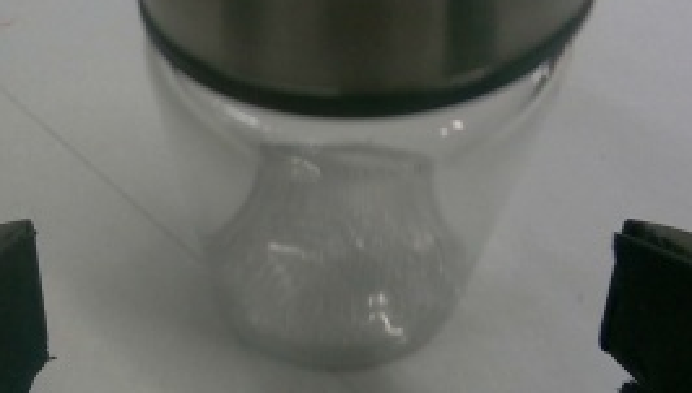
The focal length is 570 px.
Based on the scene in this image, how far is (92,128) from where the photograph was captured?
19.1 cm

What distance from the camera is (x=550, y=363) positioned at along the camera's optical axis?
0.15 m

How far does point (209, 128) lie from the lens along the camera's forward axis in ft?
0.64

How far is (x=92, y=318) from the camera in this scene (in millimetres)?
149

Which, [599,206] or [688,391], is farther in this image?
[599,206]

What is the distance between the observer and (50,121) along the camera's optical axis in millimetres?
192

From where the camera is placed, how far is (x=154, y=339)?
146 mm

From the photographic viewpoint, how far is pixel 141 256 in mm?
162

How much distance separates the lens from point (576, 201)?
0.18 meters

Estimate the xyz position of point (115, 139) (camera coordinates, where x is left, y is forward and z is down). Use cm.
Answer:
(8.0, 18.9, -2.0)

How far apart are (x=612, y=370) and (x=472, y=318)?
0.04m

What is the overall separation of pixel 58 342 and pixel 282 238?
69mm

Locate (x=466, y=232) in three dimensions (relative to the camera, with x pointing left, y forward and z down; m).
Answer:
(-0.035, 0.172, 0.011)

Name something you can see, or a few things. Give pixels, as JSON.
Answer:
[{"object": "glass jar", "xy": [344, 217]}]

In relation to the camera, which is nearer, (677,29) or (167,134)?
(167,134)

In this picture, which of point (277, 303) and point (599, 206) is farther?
point (599, 206)

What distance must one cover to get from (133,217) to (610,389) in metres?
0.14

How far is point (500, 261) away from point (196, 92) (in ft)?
0.39
